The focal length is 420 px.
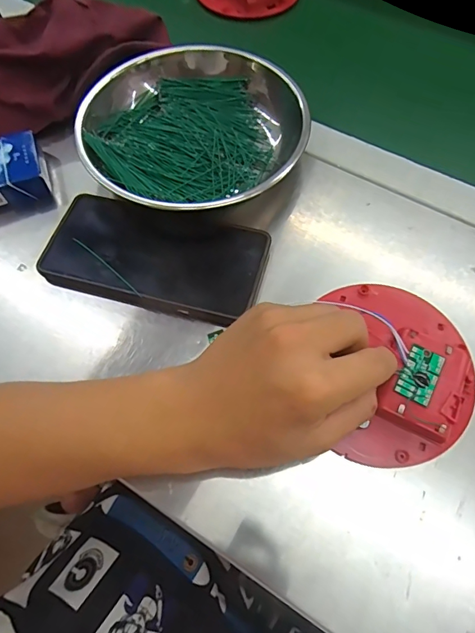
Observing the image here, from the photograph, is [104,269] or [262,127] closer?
[104,269]

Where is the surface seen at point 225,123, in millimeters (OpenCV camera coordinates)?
(-11, -177, 381)

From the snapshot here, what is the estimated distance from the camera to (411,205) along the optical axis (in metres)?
0.34

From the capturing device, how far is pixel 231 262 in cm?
31.2

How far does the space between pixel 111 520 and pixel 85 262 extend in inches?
9.39

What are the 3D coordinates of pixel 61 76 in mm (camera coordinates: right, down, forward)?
(-160, -219, 380)

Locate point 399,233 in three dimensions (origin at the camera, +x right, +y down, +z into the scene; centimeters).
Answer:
(13.0, -6.7, 33.5)

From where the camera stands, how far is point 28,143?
1.174 feet

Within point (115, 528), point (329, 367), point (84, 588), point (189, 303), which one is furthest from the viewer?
point (115, 528)

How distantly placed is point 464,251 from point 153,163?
0.846 feet

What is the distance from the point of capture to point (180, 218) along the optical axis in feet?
1.11

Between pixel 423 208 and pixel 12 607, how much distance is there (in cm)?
47.1

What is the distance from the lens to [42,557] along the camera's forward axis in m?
0.41

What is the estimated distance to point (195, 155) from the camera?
1.158ft

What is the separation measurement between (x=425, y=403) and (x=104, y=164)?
298mm

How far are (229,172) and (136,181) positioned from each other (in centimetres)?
7.7

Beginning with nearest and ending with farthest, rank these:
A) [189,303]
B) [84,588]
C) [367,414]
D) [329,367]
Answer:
1. [329,367]
2. [367,414]
3. [189,303]
4. [84,588]

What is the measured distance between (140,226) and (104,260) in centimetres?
4.2

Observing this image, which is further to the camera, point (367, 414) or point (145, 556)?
point (145, 556)

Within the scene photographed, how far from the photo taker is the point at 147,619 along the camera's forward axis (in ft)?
1.14

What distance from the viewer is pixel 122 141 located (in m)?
0.36

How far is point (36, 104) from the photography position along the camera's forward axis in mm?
379
